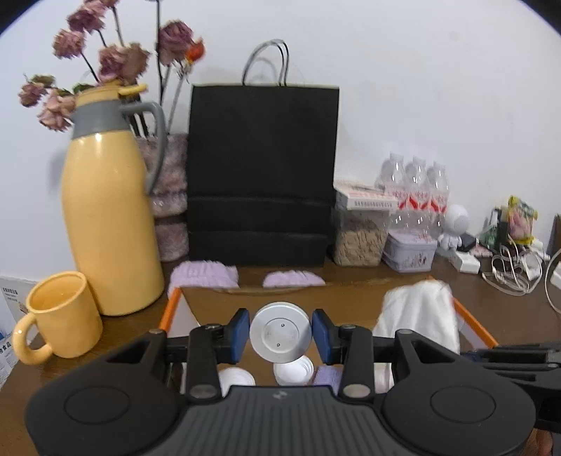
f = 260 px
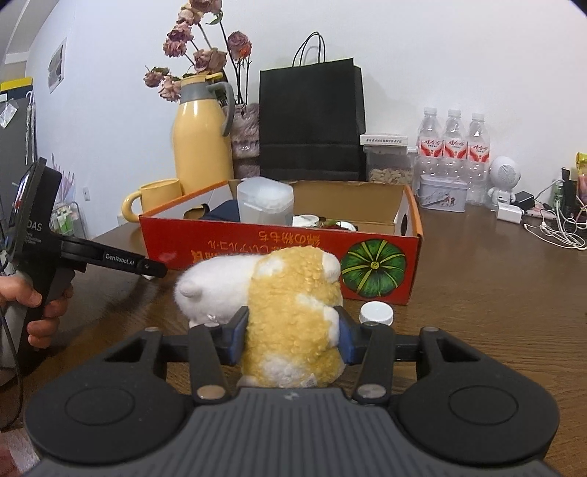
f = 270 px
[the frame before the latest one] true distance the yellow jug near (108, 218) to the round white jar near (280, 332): 25.8 cm.
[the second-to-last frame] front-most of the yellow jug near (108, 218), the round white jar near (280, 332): The round white jar.
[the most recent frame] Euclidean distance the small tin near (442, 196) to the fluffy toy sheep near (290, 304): 50.7 cm.
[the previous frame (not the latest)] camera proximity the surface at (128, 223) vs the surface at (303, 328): The surface at (303, 328).
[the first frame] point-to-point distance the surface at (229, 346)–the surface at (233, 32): 56.6 cm.
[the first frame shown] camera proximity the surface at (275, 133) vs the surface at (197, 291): The surface at (197, 291).
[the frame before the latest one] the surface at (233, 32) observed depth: 38.1 cm.
